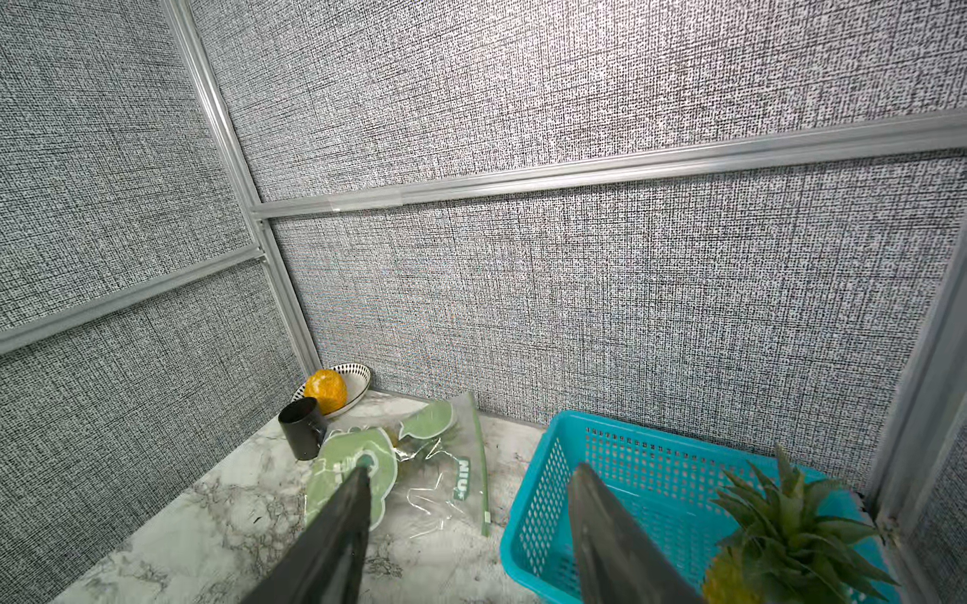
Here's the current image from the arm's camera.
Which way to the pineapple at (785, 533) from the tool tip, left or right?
right
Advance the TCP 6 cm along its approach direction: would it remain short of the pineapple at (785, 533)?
yes
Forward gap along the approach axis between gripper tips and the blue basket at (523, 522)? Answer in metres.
0.209 m
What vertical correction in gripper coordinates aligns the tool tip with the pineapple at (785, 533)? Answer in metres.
0.205 m down
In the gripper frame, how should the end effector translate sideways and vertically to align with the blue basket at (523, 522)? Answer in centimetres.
6.5 cm to the right / 36.2 cm down
